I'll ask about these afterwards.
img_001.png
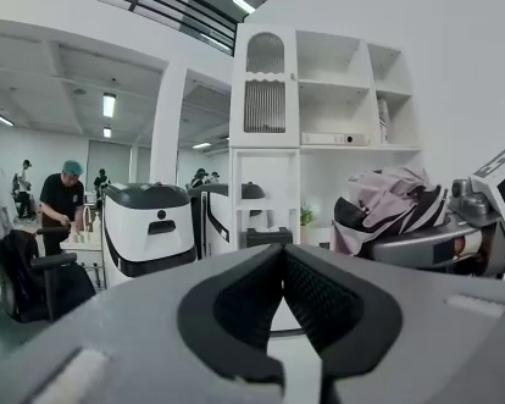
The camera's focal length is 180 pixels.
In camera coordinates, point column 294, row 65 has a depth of 67.8 centimetres.
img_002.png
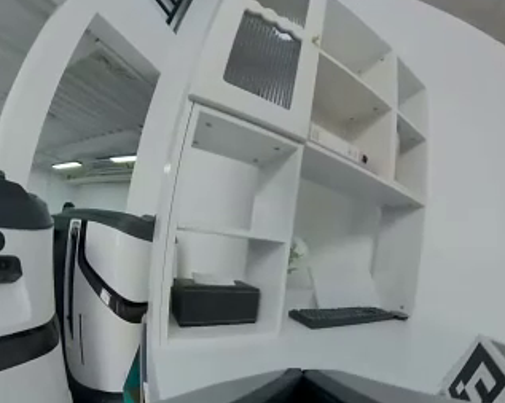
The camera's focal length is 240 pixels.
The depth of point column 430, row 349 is 45.5 centimetres.
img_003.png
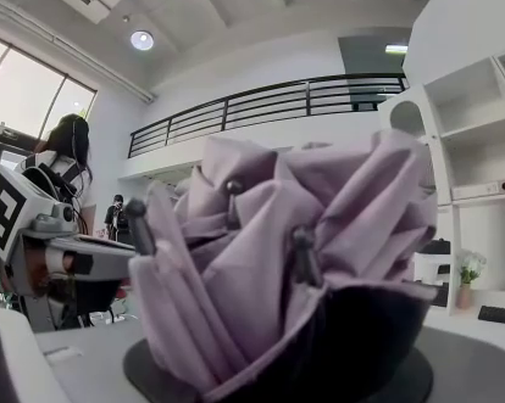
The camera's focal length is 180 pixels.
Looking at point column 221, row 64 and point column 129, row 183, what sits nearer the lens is point column 221, row 64.
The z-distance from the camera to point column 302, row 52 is 292.6 centimetres.
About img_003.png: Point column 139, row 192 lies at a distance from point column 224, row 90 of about 333.7 centimetres.
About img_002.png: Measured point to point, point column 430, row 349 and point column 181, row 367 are 63.1 centimetres apart.
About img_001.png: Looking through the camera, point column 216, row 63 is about 190.9 centimetres away.
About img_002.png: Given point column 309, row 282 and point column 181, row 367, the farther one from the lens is point column 309, row 282.
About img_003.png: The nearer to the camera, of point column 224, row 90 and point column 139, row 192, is point column 224, row 90.
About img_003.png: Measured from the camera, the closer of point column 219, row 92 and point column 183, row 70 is point column 219, row 92.
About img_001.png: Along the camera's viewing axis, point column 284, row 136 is 72.8 centimetres out.
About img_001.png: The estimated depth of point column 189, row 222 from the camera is 126.3 centimetres.
